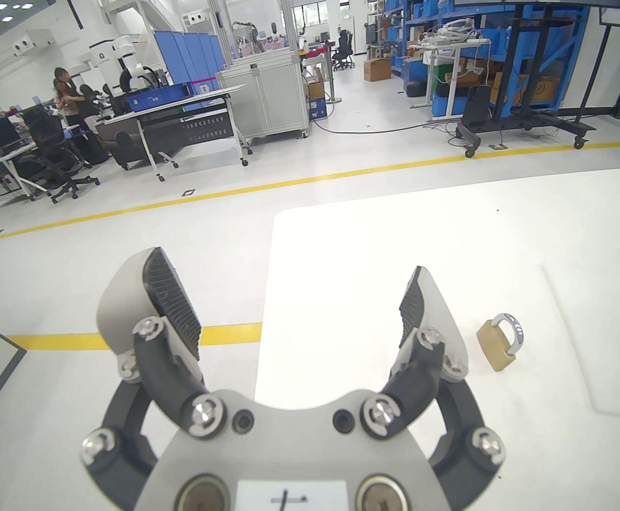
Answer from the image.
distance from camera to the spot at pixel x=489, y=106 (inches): 87.6
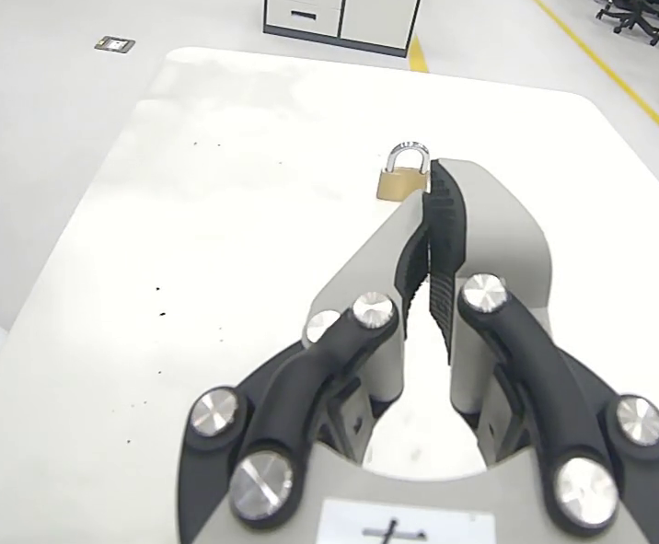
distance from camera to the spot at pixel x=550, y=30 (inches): 118.5
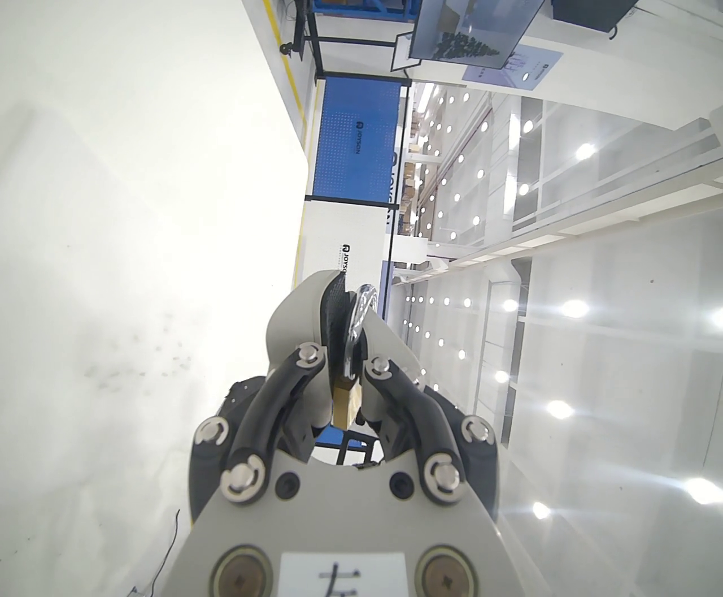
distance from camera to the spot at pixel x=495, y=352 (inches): 193.0
